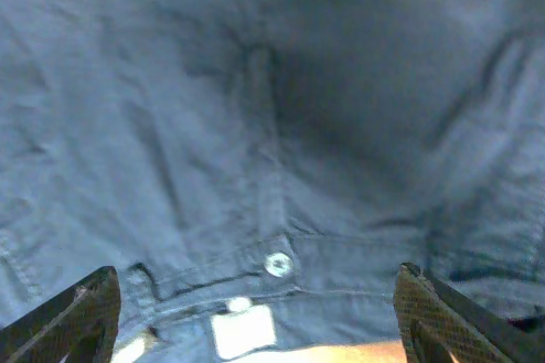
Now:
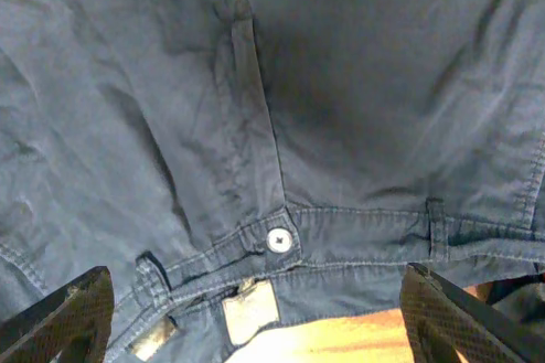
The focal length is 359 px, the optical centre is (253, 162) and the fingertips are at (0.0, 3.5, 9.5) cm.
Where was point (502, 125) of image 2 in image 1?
[507, 164]
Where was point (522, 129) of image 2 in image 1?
[526, 170]
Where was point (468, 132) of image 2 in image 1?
[472, 170]
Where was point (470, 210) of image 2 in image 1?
[472, 247]
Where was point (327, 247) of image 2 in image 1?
[327, 275]
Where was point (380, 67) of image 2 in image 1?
[389, 101]
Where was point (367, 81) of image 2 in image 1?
[378, 112]
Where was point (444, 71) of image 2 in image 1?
[451, 108]
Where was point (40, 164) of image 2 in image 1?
[48, 166]
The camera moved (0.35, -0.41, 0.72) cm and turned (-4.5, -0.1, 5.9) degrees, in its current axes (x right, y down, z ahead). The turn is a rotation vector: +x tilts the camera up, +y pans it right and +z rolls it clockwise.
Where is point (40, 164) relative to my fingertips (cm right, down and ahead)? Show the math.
Same point in image 1: (48, 166)
Lens distortion: small
With the camera's turn undone = (48, 166) rotated by (4.5, 0.1, -5.9) degrees = (49, 159)
Disparity in x = 49 - 40 = 9 px, too small to triangulate
Depth by eye ≈ 24.6 cm
Right of the camera ≈ -14.8 cm
Down from the camera ≈ 0.1 cm
Offset = (right, down, depth) - fingertips = (-14.8, 0.1, 24.6) - (0.0, 3.5, 9.5) = (-14.8, -3.4, 15.1) cm
Between the fingers? no
